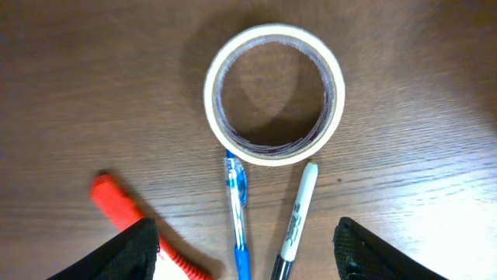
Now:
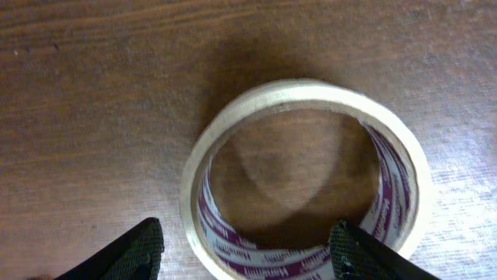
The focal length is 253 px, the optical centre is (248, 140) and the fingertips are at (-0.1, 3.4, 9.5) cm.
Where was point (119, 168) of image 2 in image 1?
[165, 89]
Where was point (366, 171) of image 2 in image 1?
[316, 90]
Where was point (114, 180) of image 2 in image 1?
[162, 97]
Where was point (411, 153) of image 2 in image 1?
[333, 72]
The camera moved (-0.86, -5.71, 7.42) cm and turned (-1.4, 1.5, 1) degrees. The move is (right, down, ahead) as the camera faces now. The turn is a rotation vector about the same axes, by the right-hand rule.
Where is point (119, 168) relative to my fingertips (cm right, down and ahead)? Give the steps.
Same point in image 1: (165, 89)
Lens distortion: small
Without the rotation = (165, 89) rotated by (1.4, -1.5, -1) degrees = (156, 84)
Parallax in y = 84 - 168 = -84 px
Pixels from centre = 84 - 140 = -56 px
Depth = (focal length · move down - pixels from centre · move ahead) / parallax = (253 · (-5.71) - (-56) · 7.42) / (-84) = (-1444.63 - (-415.52)) / (-84) = -1029.11 / (-84) = 12.3 cm
Right of the camera = (x - centre x) · depth / focal length = (119 - 248) · 12.3 / 253 = -6.3 cm
Down from the camera = (y - centre y) · depth / focal length = (168 - 140) · 12.3 / 253 = 1.4 cm
From the fingertips = (right, down, depth) - fingertips = (-6.3, 1.4, 12.3) - (-0.1, 3.4, 9.5) = (-6.2, -2.0, 2.8) cm
Is that point where the fingertips would close? no
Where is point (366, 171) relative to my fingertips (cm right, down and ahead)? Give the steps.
Same point in image 1: (316, 90)
Lens distortion: small
Without the rotation = (316, 90) rotated by (1.4, -1.5, -1) degrees = (308, 83)
Parallax in y = 83 - 171 = -88 px
Pixels from centre = 83 - 140 = -57 px
Depth = (focal length · move down - pixels from centre · move ahead) / parallax = (253 · (-5.71) - (-57) · 7.42) / (-88) = (-1444.63 - (-422.94)) / (-88) = -1021.69 / (-88) = 11.6 cm
Right of the camera = (x - centre x) · depth / focal length = (366 - 248) · 11.6 / 253 = 5.4 cm
Down from the camera = (y - centre y) · depth / focal length = (171 - 140) · 11.6 / 253 = 1.4 cm
From the fingertips = (right, down, depth) - fingertips = (5.4, 1.4, 11.6) - (-0.1, 3.4, 9.5) = (5.5, -2.0, 2.1) cm
Is that point where the fingertips would close? no
